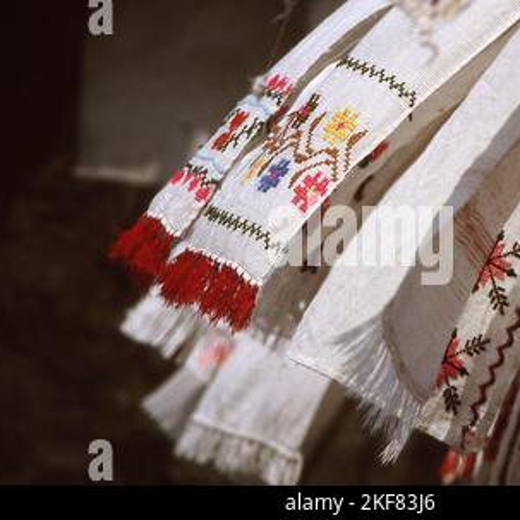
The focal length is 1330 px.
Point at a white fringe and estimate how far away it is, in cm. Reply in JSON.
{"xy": [368, 381], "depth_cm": 250.8}
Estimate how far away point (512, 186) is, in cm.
265.3
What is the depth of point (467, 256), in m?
2.638
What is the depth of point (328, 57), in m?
2.952
